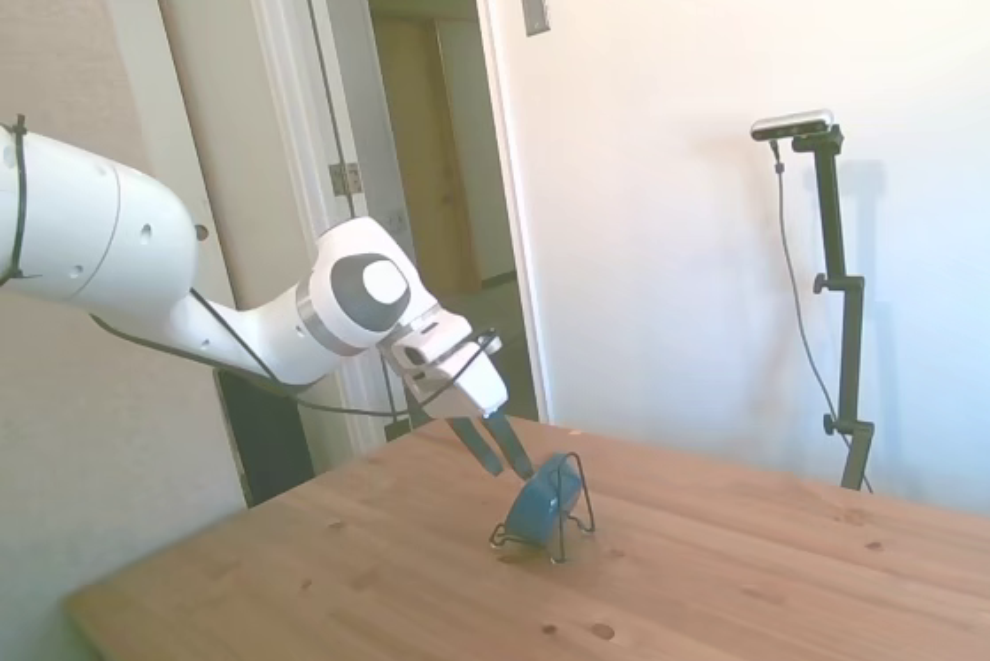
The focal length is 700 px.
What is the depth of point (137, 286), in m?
0.501
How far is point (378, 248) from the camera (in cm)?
76.3
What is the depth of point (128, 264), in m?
0.486
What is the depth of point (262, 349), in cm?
70.2
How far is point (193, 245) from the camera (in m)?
0.532
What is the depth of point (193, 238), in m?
0.532
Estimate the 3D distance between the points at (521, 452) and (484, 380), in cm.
11.4
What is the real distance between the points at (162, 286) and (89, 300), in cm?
4.6
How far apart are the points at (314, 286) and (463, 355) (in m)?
0.166
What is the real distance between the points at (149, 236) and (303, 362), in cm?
23.7
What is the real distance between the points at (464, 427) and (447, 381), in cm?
10.9
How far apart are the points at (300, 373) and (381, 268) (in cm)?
13.6
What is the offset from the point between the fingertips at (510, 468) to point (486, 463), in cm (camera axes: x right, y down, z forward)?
-3.4, -0.1, 2.8
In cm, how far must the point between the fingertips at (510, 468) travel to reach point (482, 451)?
5.0
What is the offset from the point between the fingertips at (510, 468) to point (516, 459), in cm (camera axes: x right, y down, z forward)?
1.0, -2.0, -4.9
